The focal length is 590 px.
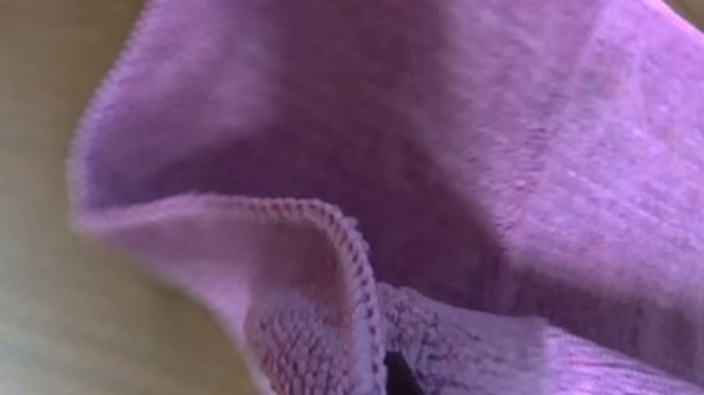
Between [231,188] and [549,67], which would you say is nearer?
[231,188]

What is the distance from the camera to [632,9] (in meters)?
0.23

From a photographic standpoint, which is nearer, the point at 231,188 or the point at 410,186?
the point at 231,188

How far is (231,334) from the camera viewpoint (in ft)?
0.56

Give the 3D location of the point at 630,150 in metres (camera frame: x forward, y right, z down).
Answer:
(0.237, 0.114, -0.019)

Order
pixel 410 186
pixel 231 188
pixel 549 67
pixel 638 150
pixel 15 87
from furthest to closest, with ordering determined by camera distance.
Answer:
pixel 638 150, pixel 549 67, pixel 410 186, pixel 231 188, pixel 15 87

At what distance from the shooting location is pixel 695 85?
251 millimetres

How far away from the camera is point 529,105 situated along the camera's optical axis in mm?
213

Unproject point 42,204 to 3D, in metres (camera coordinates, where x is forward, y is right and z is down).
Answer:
(0.149, -0.079, 0.002)

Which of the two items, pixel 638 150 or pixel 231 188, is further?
pixel 638 150

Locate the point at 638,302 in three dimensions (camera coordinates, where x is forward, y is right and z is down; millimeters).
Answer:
(246, 120, 44)

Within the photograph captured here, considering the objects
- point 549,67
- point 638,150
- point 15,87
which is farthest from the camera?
point 638,150

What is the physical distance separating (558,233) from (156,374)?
15.0cm

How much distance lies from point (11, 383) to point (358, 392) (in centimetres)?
11.6

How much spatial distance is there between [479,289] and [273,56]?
4.27 inches

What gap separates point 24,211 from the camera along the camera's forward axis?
14.8 centimetres

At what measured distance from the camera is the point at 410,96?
0.19 metres

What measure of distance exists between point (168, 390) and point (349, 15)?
0.12 metres

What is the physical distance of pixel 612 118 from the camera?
0.758ft

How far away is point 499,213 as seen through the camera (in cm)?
21.1

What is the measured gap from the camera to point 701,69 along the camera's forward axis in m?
0.25

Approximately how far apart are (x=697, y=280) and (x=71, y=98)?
261 mm

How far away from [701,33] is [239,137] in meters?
0.21
